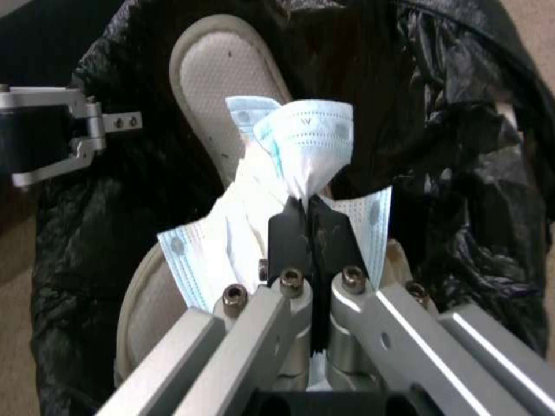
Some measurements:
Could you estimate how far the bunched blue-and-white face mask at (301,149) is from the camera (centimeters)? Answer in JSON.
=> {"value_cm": 13.7}
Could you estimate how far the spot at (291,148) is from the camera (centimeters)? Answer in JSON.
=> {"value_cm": 13.9}
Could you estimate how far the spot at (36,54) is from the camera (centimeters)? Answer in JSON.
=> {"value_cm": 44.9}
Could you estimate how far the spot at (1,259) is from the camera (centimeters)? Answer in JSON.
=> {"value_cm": 67.6}
